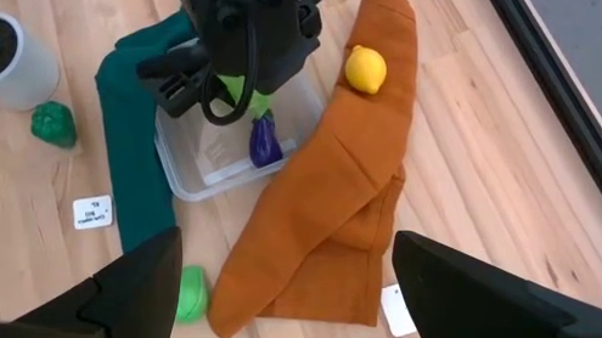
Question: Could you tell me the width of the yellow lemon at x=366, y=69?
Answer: 46 millimeters.

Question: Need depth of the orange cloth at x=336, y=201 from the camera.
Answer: 387 millimeters.

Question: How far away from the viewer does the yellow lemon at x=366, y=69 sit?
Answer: 431 millimeters.

